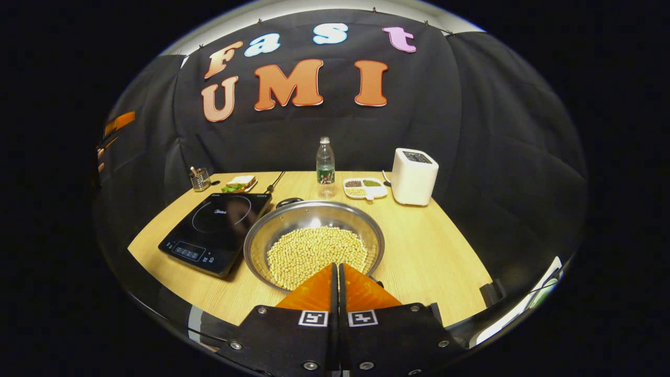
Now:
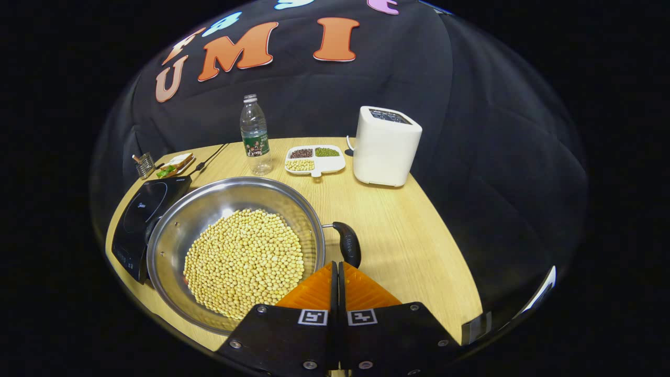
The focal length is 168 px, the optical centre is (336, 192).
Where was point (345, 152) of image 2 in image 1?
[384, 183]
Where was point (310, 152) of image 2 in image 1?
[359, 183]
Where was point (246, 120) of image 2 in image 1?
[322, 156]
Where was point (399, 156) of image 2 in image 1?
[424, 185]
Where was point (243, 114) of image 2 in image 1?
[319, 152]
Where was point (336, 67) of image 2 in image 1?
[372, 111]
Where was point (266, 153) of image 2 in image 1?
[333, 182]
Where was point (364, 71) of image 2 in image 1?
[393, 114]
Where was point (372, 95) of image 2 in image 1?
[401, 134]
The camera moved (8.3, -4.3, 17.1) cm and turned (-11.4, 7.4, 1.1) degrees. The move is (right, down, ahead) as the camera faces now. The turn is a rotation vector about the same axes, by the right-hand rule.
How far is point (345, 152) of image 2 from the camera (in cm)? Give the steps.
Match in image 1: (384, 183)
Lens distortion: too large to triangulate
Depth by eye ≈ 50.2 cm
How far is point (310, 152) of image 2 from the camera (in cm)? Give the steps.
Match in image 1: (359, 183)
Lens distortion: too large to triangulate
Depth by eye ≈ 46.9 cm
